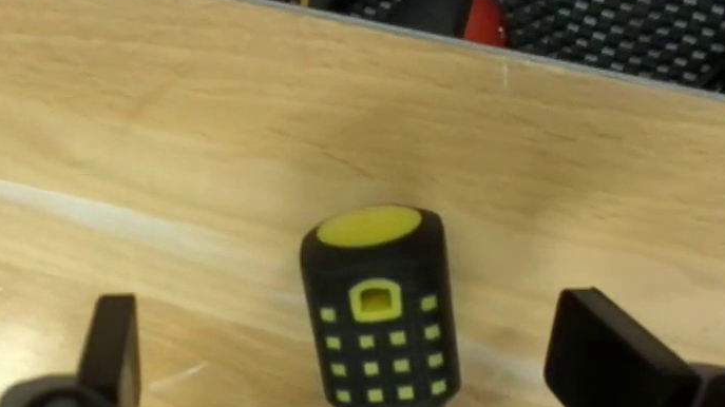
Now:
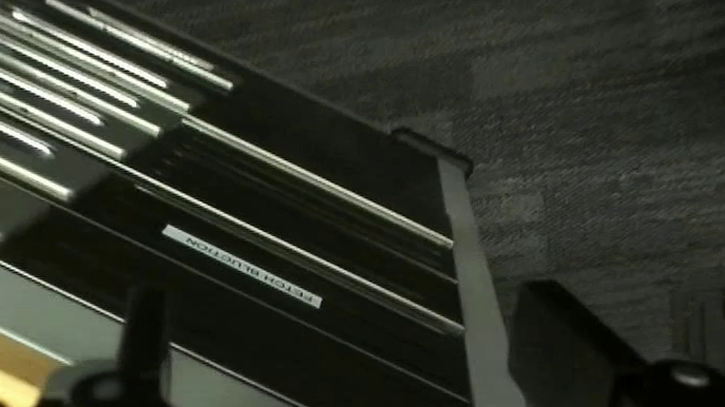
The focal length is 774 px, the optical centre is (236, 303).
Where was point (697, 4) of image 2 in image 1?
out of view
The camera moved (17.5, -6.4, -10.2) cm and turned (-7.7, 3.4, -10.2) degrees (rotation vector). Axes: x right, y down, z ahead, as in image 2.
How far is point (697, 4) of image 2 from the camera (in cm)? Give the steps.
Match in image 1: out of view, so can't triangulate
Depth ~ 104.5 cm
